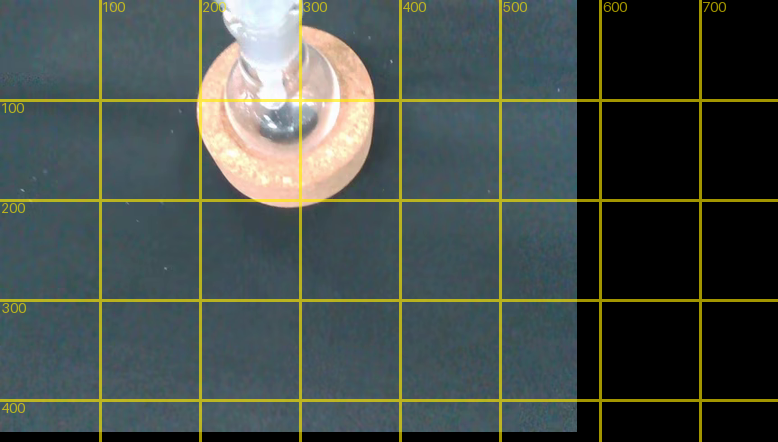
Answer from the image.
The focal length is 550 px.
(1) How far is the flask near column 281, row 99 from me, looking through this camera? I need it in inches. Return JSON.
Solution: {"value_in": 8.8}
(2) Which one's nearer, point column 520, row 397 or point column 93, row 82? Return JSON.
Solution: {"value": "point column 520, row 397"}
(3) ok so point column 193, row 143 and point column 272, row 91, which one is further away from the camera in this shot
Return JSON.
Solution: {"value": "point column 193, row 143"}
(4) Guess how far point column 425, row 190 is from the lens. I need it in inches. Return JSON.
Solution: {"value_in": 10.1}
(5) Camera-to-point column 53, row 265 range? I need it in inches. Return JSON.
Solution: {"value_in": 10.3}
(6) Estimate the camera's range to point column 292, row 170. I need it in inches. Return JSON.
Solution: {"value_in": 9.3}
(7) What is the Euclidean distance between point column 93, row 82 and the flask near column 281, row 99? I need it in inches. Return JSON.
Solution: {"value_in": 4.7}
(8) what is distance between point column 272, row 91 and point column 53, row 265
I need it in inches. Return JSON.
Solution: {"value_in": 5.3}
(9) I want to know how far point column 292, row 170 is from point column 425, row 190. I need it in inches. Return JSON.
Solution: {"value_in": 2.6}
